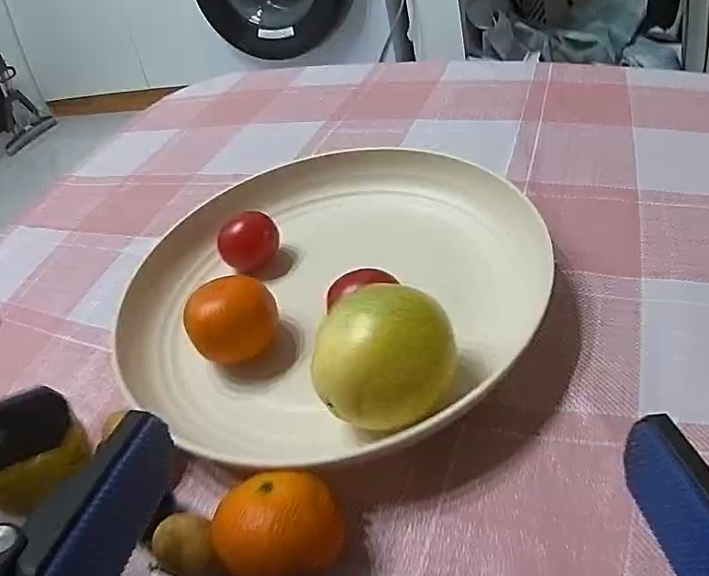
lens-to-spot at pixel (279,378) distance = 22.7 cm.
lens-to-spot at pixel (661,93) distance = 34.9 cm.
lens-to-spot at pixel (581,29) distance = 130.1 cm.
lens-to-spot at pixel (420,205) distance = 28.6 cm.
lens-to-spot at pixel (649,269) distance = 22.9 cm.
lens-to-spot at pixel (462,22) distance = 113.1 cm.
real distance the spot at pixel (581,29) to the spot at pixel (279,378) = 144.1 cm.
the spot at pixel (700,29) observed depth = 79.1 cm.
